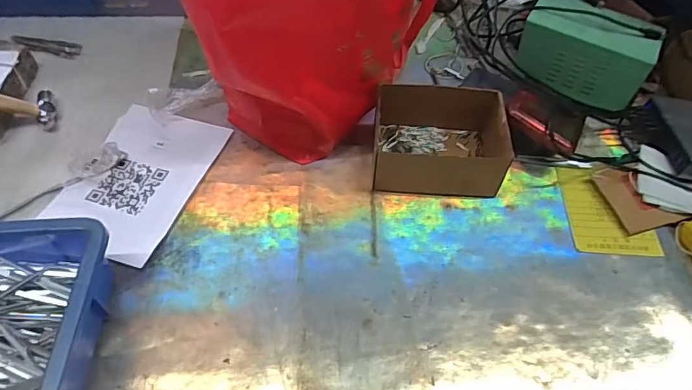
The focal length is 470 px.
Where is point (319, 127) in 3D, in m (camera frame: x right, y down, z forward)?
(-0.030, -0.078, 0.542)

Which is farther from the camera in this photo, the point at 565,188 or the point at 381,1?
the point at 565,188

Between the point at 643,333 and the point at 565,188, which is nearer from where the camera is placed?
the point at 643,333

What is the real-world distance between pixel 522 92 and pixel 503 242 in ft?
0.607

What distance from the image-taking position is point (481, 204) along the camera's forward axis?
549mm

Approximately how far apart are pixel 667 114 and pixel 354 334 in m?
0.470

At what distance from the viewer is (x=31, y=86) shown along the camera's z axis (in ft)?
2.108

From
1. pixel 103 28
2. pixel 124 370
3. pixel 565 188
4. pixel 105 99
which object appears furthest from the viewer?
pixel 103 28

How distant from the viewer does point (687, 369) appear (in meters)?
0.448

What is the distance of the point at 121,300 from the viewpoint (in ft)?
1.535

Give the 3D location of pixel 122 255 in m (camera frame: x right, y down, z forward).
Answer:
(-0.235, 0.064, 0.494)

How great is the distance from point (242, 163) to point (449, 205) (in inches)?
10.09

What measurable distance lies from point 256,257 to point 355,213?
122mm

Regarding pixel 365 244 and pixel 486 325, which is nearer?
pixel 486 325

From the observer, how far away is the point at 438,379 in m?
0.433

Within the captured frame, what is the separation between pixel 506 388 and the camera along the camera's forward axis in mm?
431

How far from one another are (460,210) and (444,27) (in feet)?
1.120

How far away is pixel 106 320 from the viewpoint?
45.5cm

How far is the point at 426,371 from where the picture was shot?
43.7 cm

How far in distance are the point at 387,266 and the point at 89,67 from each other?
1.685 feet

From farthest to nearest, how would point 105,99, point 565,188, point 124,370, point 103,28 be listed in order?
point 103,28
point 105,99
point 565,188
point 124,370

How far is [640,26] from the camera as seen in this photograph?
57.7cm

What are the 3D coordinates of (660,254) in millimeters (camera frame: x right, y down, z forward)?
(340, 64, 499)
